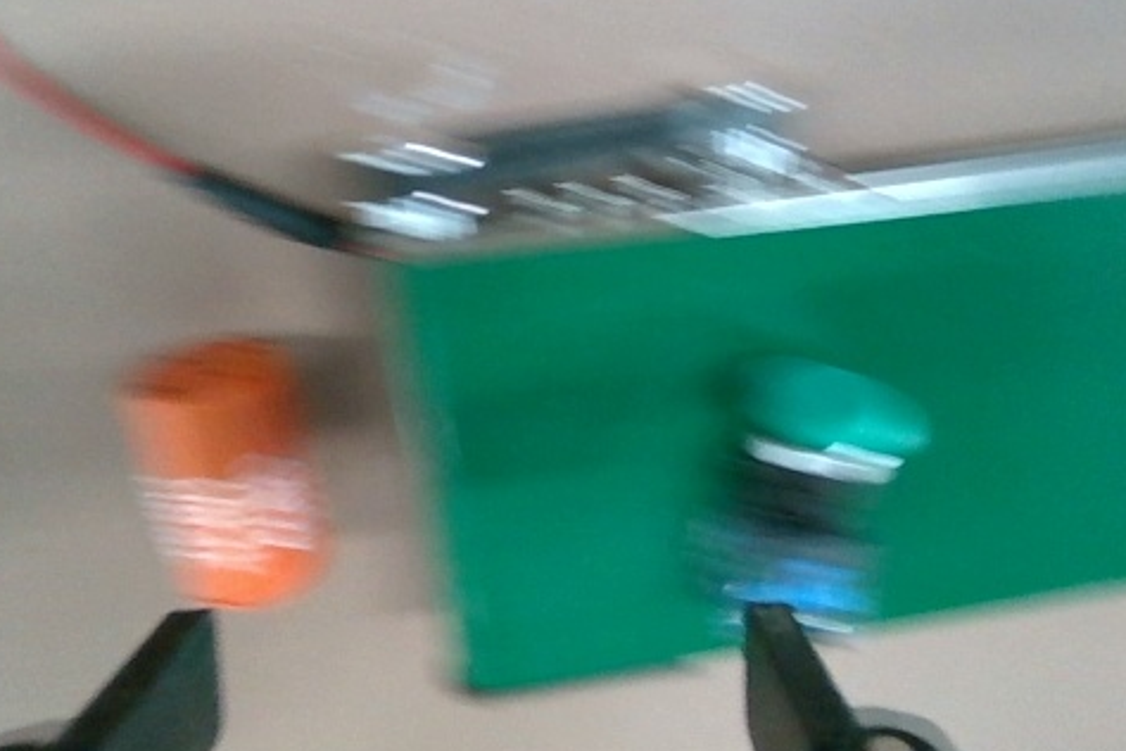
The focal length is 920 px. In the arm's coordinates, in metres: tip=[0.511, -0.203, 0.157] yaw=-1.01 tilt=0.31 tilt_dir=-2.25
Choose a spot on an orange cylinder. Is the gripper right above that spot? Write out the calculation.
Orange cylinder: at (212, 412)
Spot straight below the gripper: (468, 373)
Error right in the image ≈ -0.079 m
Error up in the image ≈ -0.020 m
Image right, in the arm's axes = (cos(yaw), sin(yaw)) = (cos(-1.01), sin(-1.01)) = (0.532, -0.847)
Image up, in the arm's axes = (-sin(yaw), cos(yaw)) = (0.847, 0.532)
Move = error right × image right + error up × image up = -0.079 × (0.532, -0.847) + (-0.020) × (0.847, 0.532) = (-0.059, 0.056) m
Goal = tip + move = (0.511, -0.203) + (-0.059, 0.056) = (0.452, -0.147) m
Length of the move = √((-0.059)² + 0.056²) = 0.081 m
Lined up (within 0.02 m)? 0.081 ≥ 0.02, so no
